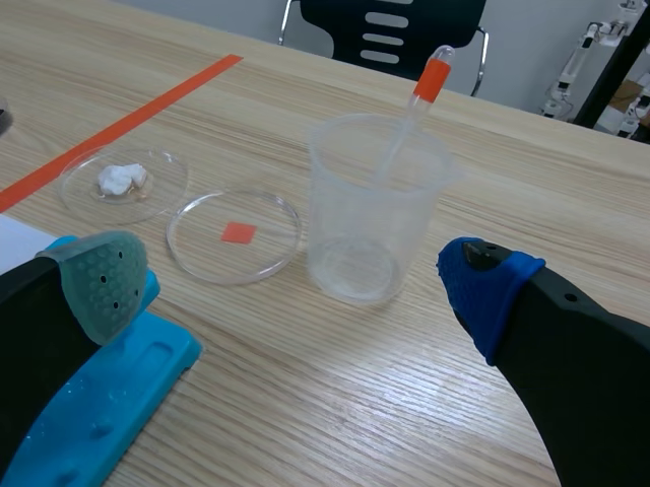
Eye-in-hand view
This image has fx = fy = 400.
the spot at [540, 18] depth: 136.4 centimeters
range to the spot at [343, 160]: 23.0 centimeters
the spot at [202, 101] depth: 40.6 centimeters
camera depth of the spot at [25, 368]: 7.9 centimeters
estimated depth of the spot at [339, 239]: 22.0 centimeters
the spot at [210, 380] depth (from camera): 21.0 centimeters
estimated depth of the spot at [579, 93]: 150.2 centimeters
